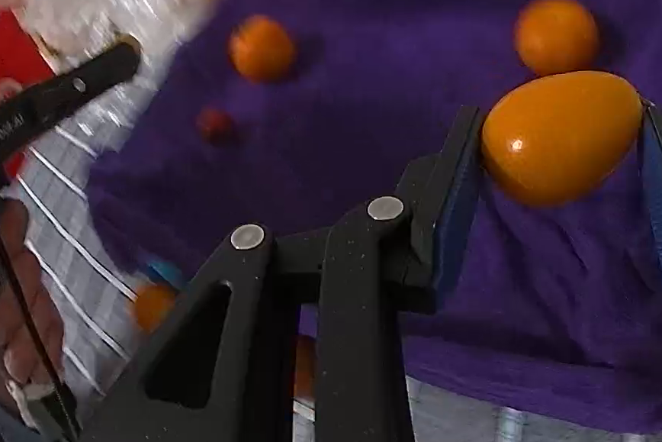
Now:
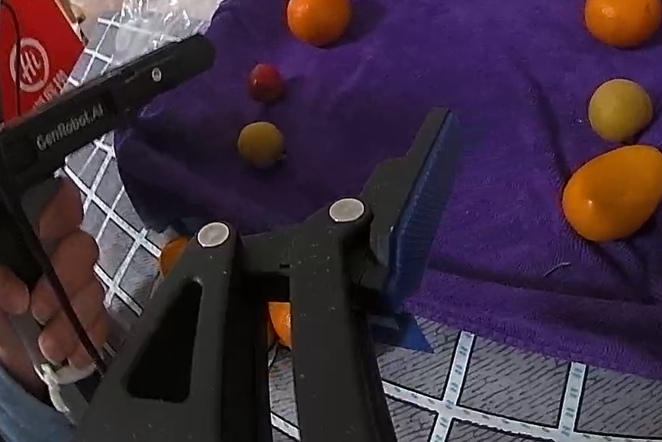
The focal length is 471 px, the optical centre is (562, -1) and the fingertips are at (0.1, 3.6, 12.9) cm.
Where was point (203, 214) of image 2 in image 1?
[169, 260]
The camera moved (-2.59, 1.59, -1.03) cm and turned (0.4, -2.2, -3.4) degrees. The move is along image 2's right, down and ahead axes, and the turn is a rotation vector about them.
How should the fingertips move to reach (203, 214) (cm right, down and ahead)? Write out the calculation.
Same point in image 1: (169, 260)
Lens distortion: too large to triangulate
Depth by eye ≈ 15.8 cm
Right of the camera ≈ -17.2 cm
Down from the camera ≈ 10.3 cm
Offset = (right, down, depth) - fingertips = (-17.2, 10.3, 15.8) - (0.1, 3.6, 12.9) = (-17.3, 6.7, 2.9) cm
Would the fingertips close on that exact spot? no
